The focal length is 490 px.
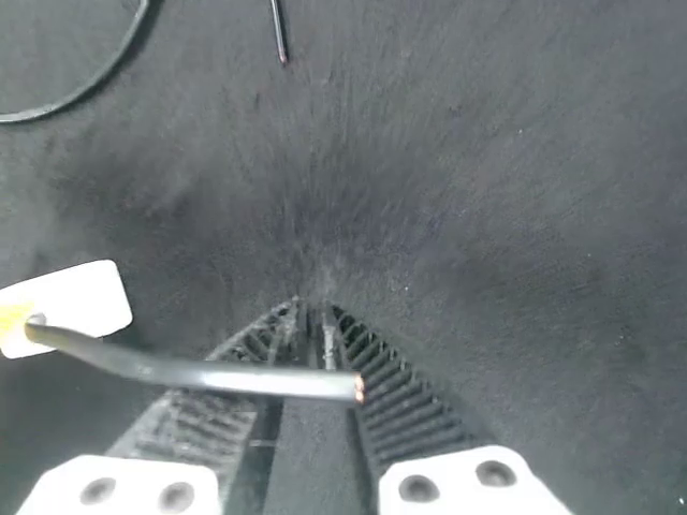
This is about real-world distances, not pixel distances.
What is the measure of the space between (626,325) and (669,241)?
0.131 feet

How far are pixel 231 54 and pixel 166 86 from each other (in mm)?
30

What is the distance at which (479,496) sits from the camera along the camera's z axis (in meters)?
0.073

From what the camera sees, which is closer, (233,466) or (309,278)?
(233,466)

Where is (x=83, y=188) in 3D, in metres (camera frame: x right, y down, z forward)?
(-0.107, -0.026, 0.206)

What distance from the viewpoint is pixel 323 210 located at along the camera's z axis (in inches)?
8.14

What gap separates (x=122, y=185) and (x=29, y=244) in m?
0.047

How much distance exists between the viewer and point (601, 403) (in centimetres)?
21.2

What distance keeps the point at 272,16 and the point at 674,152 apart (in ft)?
0.583

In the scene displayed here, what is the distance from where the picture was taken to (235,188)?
0.206 meters

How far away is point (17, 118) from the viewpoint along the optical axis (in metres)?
0.204

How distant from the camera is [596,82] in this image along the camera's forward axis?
204mm

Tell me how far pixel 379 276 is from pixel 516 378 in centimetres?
7.4

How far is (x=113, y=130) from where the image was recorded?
0.672 feet

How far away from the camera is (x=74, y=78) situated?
20.3cm

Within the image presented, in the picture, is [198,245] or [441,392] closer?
[441,392]

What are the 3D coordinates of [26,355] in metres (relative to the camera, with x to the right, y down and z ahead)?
(-0.133, 0.045, 0.209)

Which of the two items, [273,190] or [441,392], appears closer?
[441,392]

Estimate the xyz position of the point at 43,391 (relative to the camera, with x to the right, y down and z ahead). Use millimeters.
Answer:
(-127, 61, 212)

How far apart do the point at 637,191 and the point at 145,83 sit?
0.692 feet

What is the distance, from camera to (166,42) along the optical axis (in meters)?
0.203
